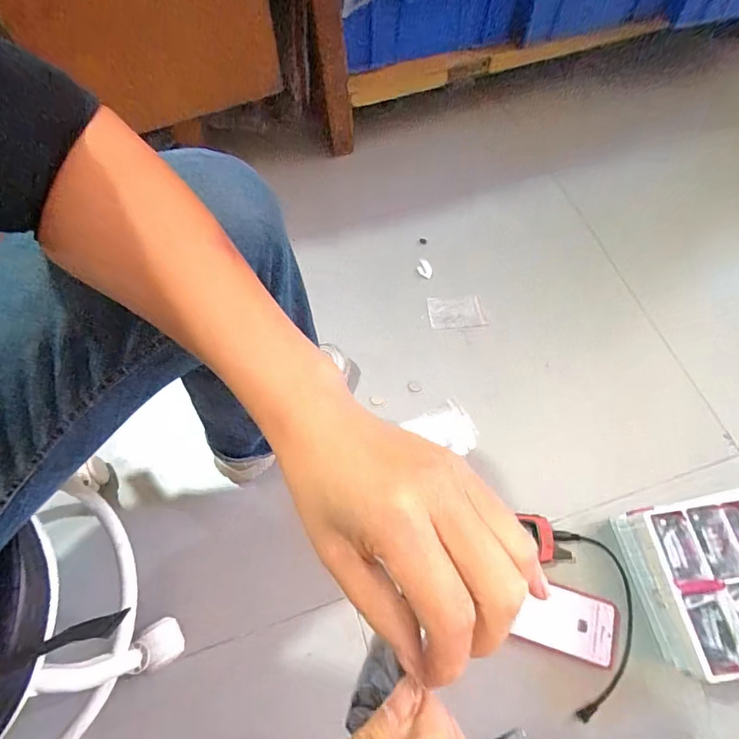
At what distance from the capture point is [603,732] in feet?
1.689

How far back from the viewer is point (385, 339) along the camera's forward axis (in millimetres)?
778

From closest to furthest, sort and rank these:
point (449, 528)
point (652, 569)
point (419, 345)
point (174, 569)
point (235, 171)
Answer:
point (449, 528) < point (235, 171) < point (652, 569) < point (174, 569) < point (419, 345)

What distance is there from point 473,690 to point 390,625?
504 millimetres

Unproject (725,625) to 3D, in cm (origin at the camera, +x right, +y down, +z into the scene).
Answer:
(38.3, 27.6, 47.4)

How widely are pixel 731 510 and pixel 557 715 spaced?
32.1cm

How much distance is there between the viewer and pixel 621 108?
996 mm

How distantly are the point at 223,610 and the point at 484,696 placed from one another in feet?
1.134

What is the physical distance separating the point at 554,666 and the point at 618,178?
3.617 ft

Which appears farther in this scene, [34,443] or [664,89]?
[664,89]

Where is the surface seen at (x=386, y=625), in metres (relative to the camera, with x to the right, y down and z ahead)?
(0.007, 0.097, 0.167)

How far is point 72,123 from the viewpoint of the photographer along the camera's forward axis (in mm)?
206

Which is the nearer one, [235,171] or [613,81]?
[235,171]

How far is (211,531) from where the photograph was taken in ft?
2.025

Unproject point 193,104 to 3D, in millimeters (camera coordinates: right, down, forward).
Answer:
(-305, -460, 765)

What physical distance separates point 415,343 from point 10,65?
2.100 ft

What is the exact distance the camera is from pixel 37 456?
31.9 centimetres

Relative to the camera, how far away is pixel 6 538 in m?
0.346

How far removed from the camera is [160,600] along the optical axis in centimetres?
57.2

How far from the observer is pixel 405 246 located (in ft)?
2.631

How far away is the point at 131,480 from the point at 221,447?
0.197m

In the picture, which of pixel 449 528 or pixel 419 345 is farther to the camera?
pixel 419 345

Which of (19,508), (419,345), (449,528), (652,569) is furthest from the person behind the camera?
(419,345)
